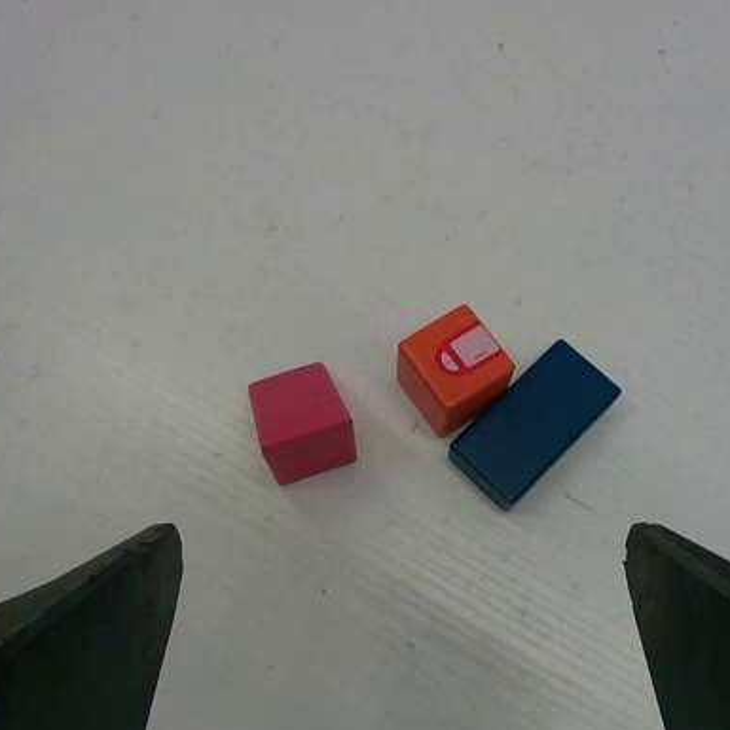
When the red block located at (306, 423) is pulled away from the blue block located at (507, 450), which side of the red block located at (306, 423) goes first, left or right? Format: JSON
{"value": "left"}
If the photo were rotated 90 degrees counterclockwise, would the orange-red cube located at (452, 366) appear above or below the red block located at (306, 423)? Format: JSON
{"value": "above"}
